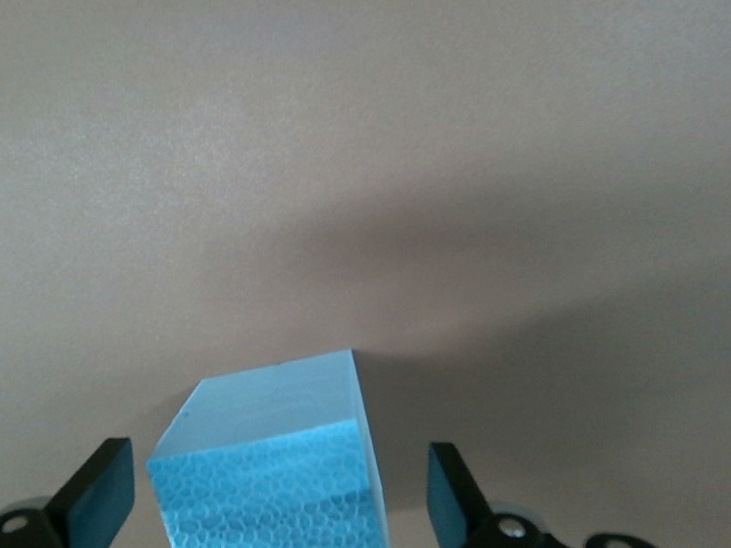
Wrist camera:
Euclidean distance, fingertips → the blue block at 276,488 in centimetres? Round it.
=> ~3 cm
